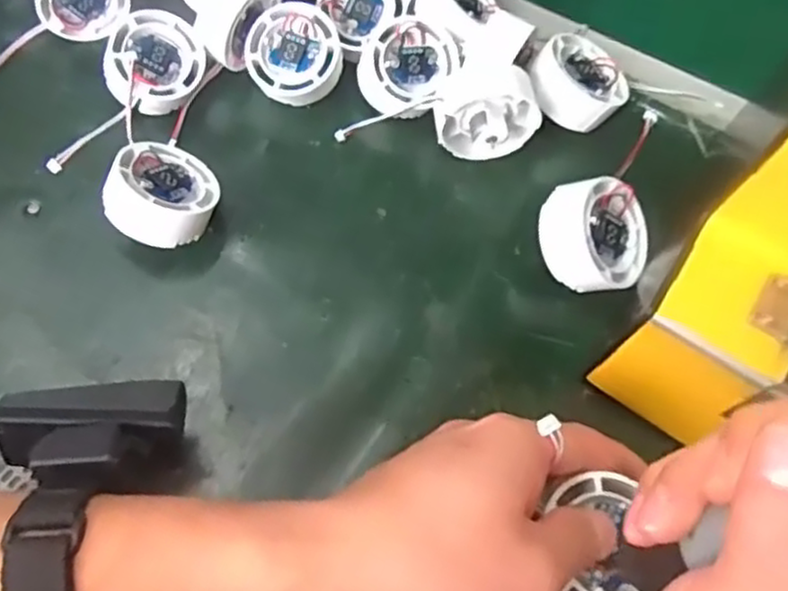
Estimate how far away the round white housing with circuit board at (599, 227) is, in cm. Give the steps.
Opposite edges: (592, 178), (592, 293)
Real span ~ 5.7 cm
Span in the image = 293 - 178 = 115 px
Focal length ~ 720 px
Distance from the camera = focal length * real span / span in the image = 720 * 5.7 / 115 = 35.7 cm
